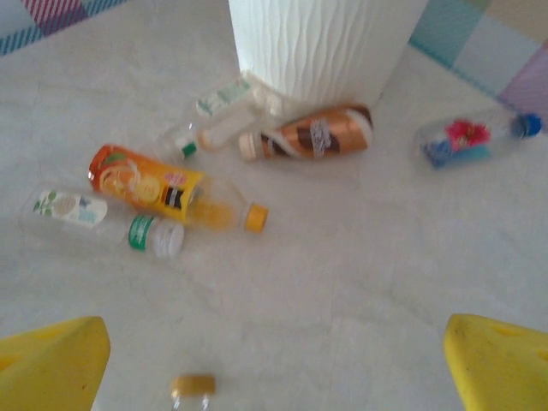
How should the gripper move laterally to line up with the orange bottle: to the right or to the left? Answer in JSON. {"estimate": "left"}
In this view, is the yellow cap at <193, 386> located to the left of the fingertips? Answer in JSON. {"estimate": true}
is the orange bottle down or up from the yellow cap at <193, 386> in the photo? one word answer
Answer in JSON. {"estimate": "up"}
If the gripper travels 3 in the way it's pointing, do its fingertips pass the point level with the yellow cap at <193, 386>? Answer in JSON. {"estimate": false}
